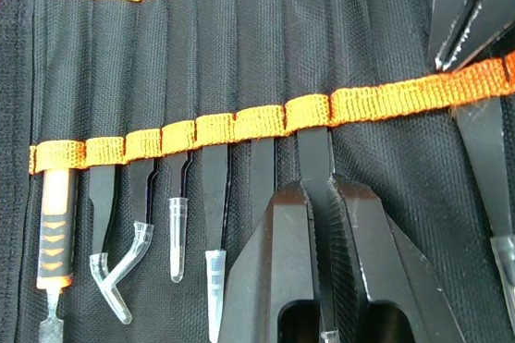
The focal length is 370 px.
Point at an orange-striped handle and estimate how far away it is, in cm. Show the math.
Position in the image: (58, 200)
Edges: (53, 286), (60, 169)
Span in the image = sqrt((60 - 53)^2 + (286 - 169)^2) = 117 px
Physical span ≈ 3.9 cm
Distance from the camera = focal length * physical span / span in the image = 370 * 3.9 / 117 = 12.3 cm
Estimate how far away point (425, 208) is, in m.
0.091
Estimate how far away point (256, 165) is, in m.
0.106
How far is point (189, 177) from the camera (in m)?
0.116
